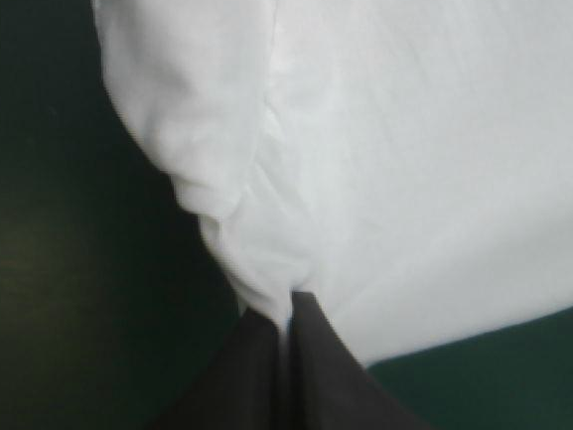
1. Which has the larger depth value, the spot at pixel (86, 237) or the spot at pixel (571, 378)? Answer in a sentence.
The spot at pixel (571, 378) is deeper.
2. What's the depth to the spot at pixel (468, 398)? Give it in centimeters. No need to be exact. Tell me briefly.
Close to 20 cm.
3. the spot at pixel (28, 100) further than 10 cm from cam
yep
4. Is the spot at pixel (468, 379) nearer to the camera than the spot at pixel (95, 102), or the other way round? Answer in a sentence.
The spot at pixel (95, 102) is the nearer one.
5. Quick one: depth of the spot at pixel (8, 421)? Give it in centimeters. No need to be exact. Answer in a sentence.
That's 18 cm.
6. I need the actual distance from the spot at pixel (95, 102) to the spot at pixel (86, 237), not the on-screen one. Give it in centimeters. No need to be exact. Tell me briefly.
approx 5 cm
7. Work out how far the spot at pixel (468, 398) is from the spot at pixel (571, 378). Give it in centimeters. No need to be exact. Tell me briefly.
Somewhere around 5 cm.
